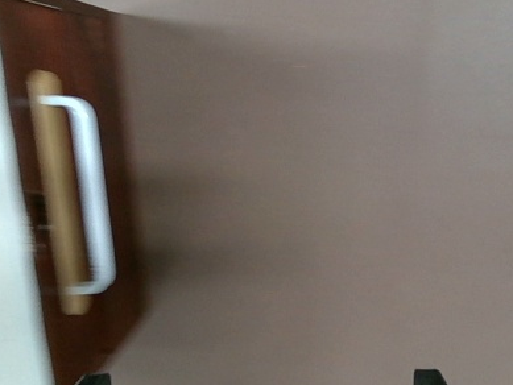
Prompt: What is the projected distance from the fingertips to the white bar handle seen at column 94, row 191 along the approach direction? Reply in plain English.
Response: The axial distance from the jaws to the white bar handle seen at column 94, row 191 is 27.0 cm.

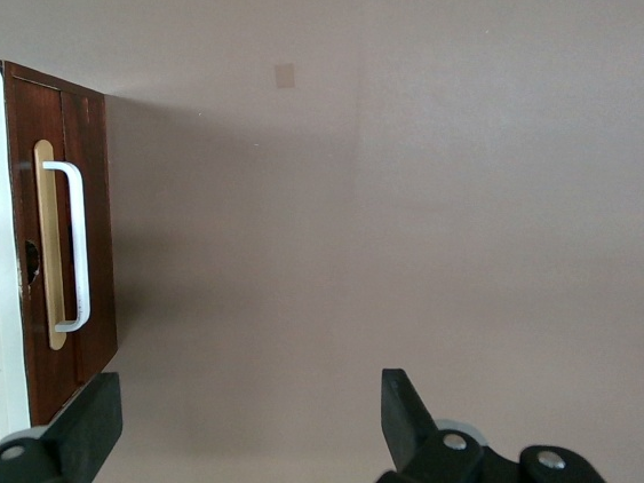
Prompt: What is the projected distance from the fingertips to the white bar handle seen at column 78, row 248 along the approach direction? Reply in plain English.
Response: The axial distance from the jaws to the white bar handle seen at column 78, row 248 is 27.2 cm.

